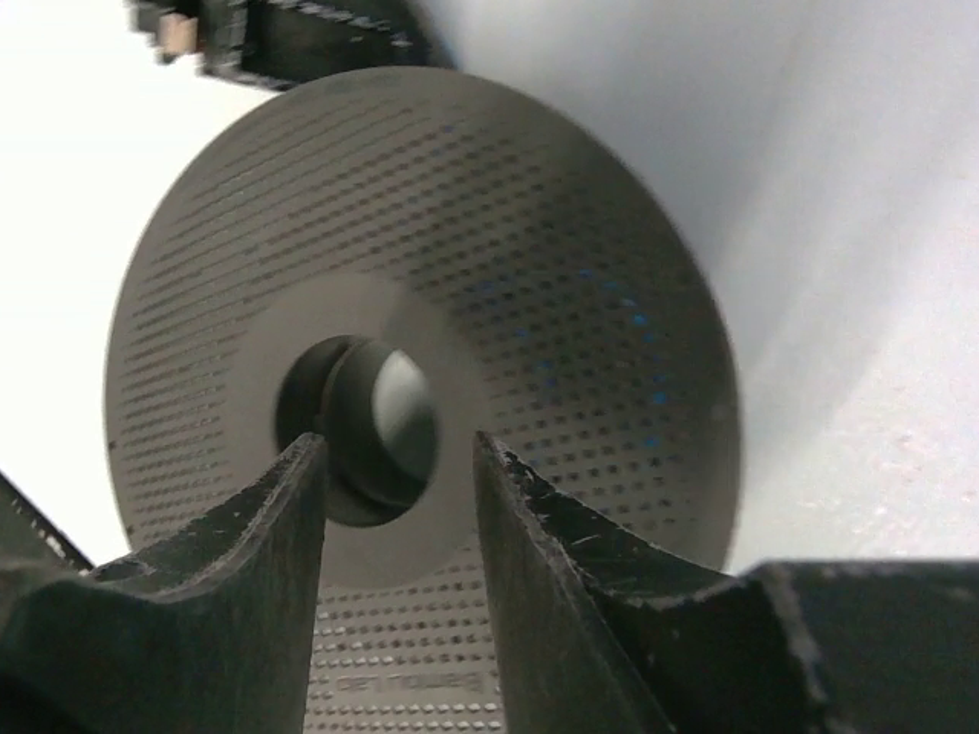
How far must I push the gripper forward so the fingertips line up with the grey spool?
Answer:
62 mm
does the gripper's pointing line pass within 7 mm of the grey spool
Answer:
No
